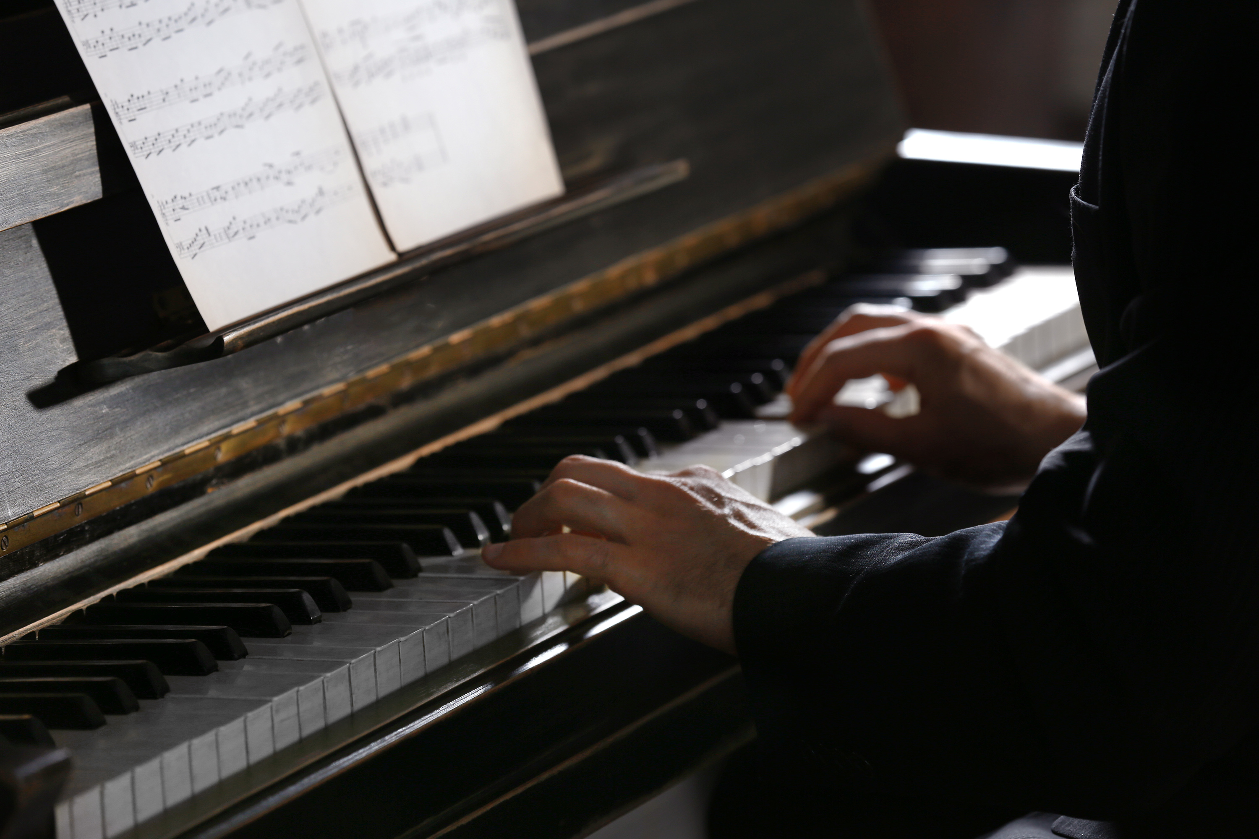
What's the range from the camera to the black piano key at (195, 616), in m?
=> 0.665 metres
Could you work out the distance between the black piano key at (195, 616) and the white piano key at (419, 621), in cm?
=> 8.3 centimetres
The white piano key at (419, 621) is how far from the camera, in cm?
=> 66.0 centimetres
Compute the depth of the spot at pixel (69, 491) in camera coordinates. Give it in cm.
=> 69.7 centimetres
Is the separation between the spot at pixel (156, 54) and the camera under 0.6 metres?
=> No
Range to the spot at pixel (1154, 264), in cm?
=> 60.6 centimetres
